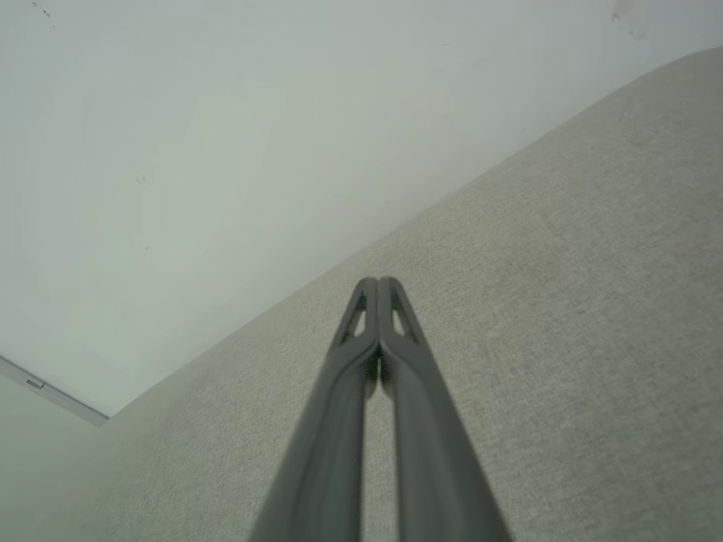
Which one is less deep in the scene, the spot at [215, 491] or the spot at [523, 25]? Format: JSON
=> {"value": "spot at [215, 491]"}
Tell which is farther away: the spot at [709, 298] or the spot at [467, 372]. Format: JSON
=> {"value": "spot at [467, 372]"}
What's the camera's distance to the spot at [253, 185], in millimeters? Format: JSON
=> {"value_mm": 640}
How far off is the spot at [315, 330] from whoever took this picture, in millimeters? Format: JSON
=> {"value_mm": 385}
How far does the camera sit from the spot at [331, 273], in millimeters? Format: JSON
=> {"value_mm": 485}
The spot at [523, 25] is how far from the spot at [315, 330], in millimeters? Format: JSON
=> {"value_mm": 506}
